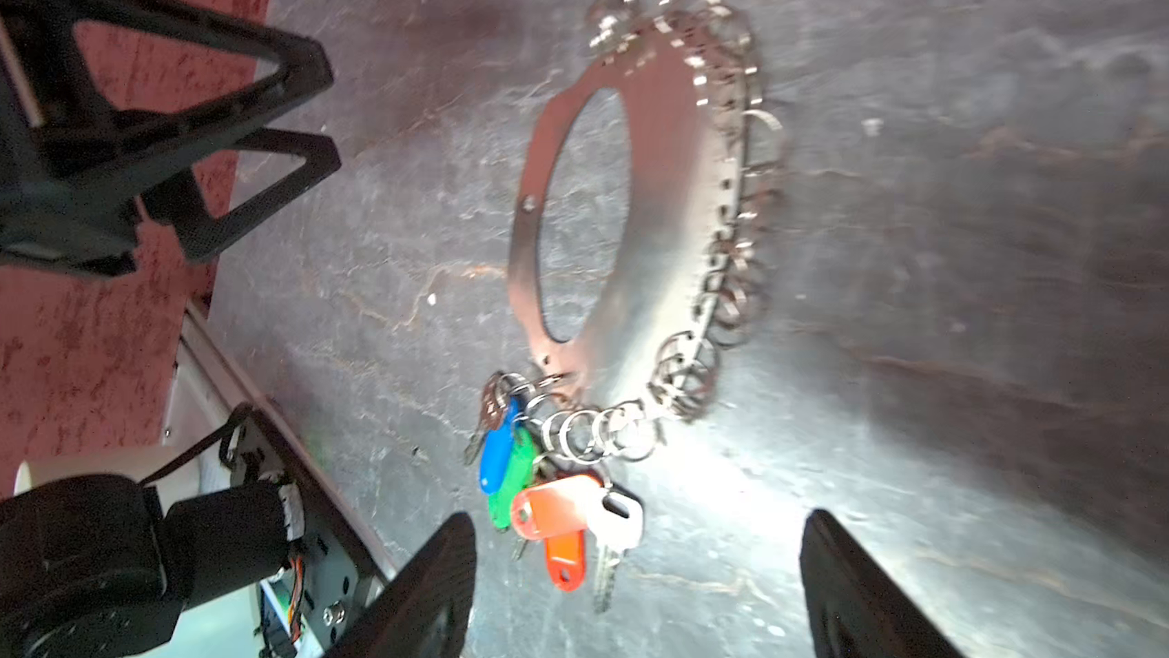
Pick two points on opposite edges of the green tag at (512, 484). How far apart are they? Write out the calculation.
Actual size ≈ 4.7 cm
Edges: (495, 526), (531, 439)
Size in the image = sqrt((531 - 495)^2 + (526 - 439)^2) = 94 px
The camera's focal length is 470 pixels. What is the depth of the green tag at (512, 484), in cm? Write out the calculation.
Distance from the camera = focal length * actual size / size in the image = 470 * 4.7 / 94 = 23.5 cm
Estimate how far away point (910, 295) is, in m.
0.149
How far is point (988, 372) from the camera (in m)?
0.137
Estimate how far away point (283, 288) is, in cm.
38.2
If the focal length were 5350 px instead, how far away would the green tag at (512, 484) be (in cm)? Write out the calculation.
Distance from the camera = focal length * actual size / size in the image = 5350 * 4.7 / 94 = 267.5 cm
